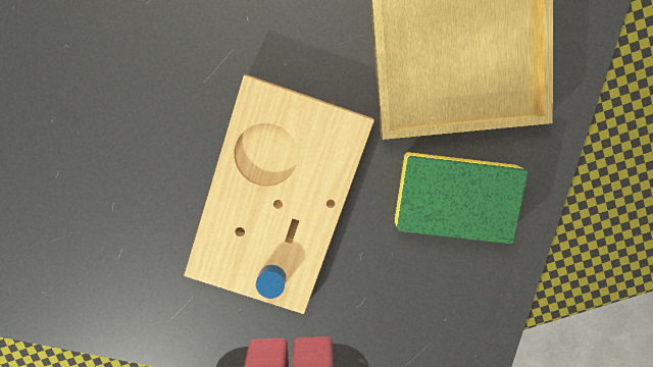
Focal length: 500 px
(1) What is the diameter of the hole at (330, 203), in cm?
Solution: 0.8 centimetres
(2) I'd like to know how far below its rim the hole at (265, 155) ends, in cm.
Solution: 0.7 centimetres
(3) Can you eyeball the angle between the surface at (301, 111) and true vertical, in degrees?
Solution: 90 deg
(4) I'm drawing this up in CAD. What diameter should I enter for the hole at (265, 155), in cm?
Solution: 5.5 centimetres
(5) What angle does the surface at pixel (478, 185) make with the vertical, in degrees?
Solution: 90 deg
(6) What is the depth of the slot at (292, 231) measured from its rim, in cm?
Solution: 1.4 centimetres
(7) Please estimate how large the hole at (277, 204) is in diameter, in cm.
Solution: 0.8 centimetres
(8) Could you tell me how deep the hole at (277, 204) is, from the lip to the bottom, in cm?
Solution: 0.7 centimetres
